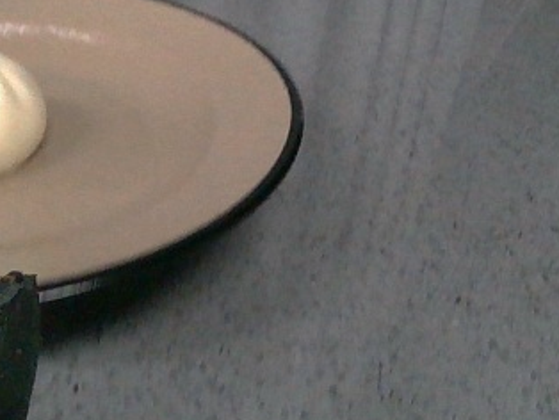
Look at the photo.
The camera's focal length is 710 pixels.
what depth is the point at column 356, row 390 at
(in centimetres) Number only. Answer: 25.1
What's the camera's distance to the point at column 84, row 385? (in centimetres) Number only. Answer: 23.5
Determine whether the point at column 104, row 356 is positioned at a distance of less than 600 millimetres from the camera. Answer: Yes
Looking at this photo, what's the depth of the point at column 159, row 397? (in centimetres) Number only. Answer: 23.6
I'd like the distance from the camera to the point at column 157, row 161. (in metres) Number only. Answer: 0.291
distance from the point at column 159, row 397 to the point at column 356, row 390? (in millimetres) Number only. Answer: 67
